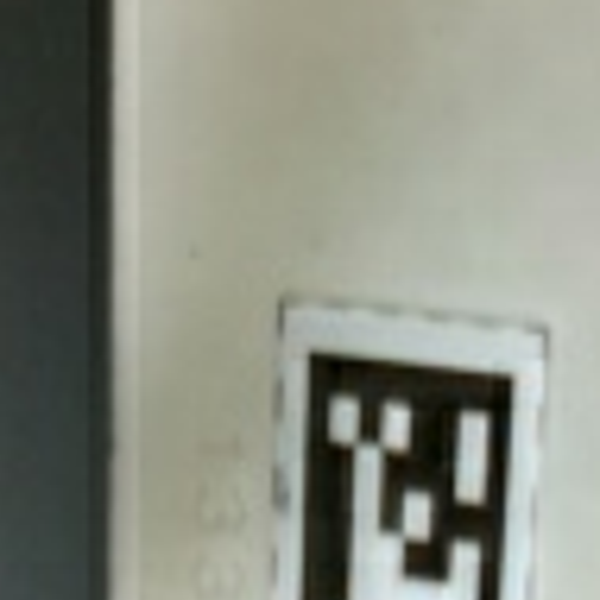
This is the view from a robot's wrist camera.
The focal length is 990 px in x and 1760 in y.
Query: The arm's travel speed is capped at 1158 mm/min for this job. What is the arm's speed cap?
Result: The arm's speed is capped at 1158 mm/min.
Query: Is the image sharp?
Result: No, it's blurry and low resolution.
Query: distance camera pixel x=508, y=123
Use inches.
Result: 3.6
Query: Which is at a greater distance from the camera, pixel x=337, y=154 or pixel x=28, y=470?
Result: pixel x=28, y=470
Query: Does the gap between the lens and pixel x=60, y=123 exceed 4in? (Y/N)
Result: Y
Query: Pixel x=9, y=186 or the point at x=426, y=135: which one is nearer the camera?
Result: point at x=426, y=135
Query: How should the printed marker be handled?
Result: Keep it flat, clean and uncovered.
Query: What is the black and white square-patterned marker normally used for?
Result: Camera tracking or identification.
